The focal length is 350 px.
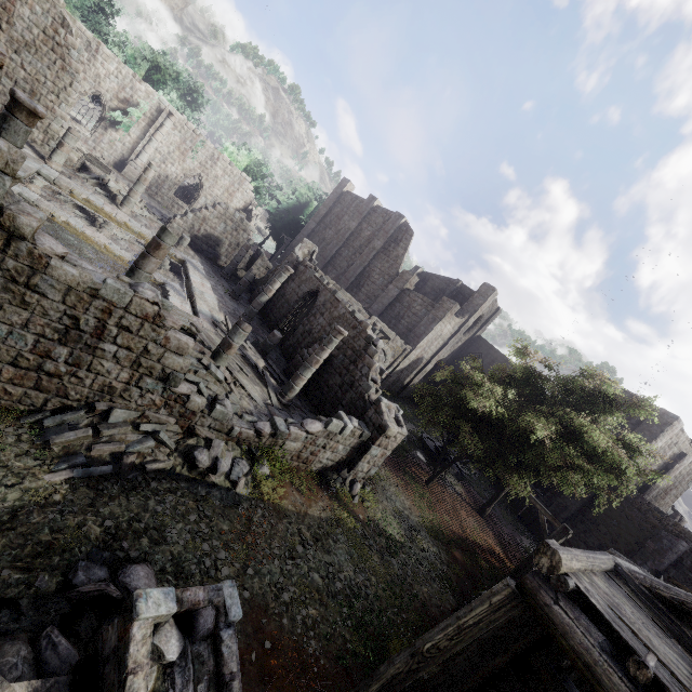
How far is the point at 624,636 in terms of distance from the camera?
474 cm

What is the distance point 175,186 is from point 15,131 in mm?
27344

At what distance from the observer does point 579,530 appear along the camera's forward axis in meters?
25.4

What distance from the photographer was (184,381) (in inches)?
368

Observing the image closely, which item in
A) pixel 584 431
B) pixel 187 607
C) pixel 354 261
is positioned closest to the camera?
pixel 187 607

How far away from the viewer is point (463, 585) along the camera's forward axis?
13.8 m

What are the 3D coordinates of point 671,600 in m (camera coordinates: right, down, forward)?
(5.59, 4.36, 5.93)

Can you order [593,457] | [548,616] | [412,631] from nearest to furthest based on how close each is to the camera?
[548,616]
[412,631]
[593,457]

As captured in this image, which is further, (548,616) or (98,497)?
(98,497)

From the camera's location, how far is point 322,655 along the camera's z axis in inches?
295

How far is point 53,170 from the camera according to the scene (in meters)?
16.5

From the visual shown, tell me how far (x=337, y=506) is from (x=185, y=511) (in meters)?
5.70

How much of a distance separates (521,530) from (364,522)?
18935 millimetres

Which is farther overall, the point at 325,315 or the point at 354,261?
the point at 354,261

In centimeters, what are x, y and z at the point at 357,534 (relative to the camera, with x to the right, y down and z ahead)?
(38, 627, 1149)

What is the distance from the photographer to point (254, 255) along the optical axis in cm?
2836

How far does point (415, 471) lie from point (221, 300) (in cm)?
1509

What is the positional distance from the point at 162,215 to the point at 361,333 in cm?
1958

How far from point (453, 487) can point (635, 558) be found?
12.3 metres

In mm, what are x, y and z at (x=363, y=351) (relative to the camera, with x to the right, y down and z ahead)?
(831, 277, 16125)

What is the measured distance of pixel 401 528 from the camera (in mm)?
14148

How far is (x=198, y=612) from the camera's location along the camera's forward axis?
14.1 ft

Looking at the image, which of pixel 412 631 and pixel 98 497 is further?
pixel 412 631
